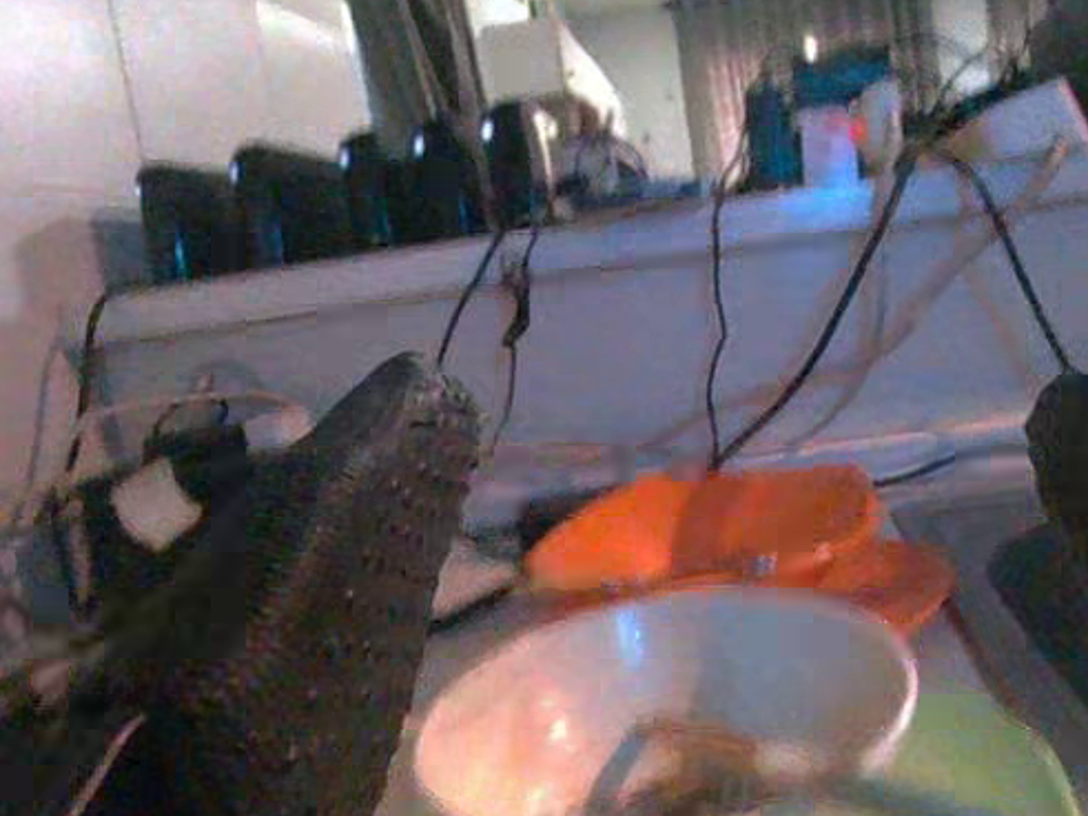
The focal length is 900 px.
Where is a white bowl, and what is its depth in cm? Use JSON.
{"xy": [776, 666], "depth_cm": 33.1}
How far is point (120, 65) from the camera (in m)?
0.804
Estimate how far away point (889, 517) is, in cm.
60.3
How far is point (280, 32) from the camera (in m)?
1.097
